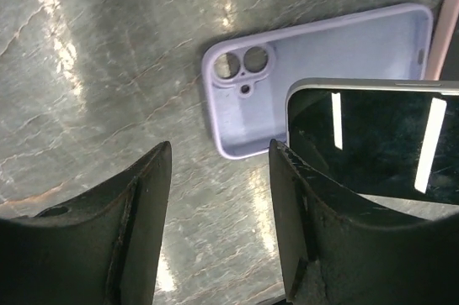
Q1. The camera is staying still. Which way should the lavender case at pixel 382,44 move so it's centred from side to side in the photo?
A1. Left

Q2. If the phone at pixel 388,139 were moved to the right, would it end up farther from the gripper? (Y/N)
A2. Y

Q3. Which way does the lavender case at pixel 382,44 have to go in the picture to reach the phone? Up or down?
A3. Down

